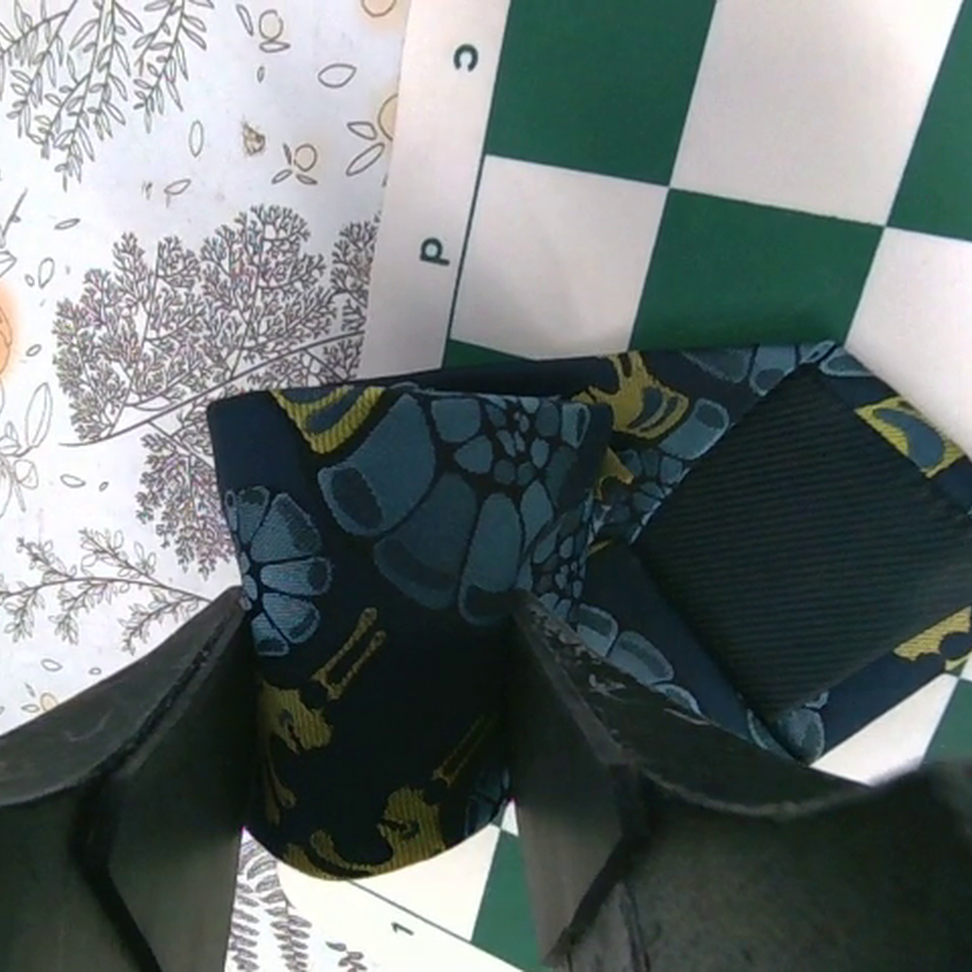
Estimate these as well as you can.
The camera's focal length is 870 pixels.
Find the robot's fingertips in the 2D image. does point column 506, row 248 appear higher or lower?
higher
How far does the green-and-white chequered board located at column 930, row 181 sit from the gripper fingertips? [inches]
4.5
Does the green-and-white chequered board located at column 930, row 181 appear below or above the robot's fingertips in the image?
above
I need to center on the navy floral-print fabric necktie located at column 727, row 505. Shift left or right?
right
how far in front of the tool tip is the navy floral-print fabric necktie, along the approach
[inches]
0.9
